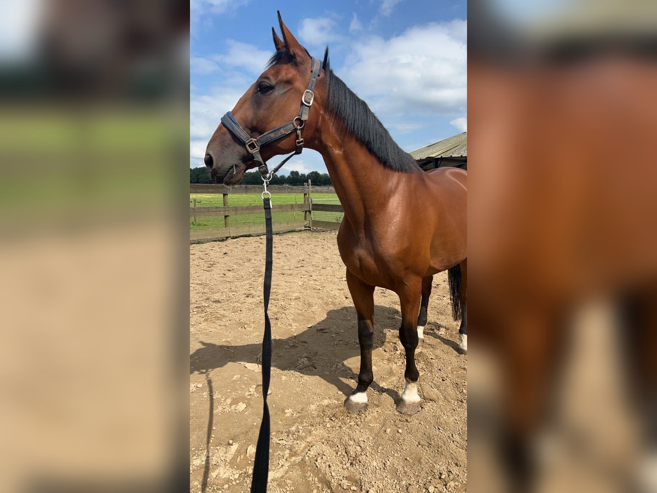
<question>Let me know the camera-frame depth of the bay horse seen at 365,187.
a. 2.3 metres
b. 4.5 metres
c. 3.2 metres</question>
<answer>a</answer>
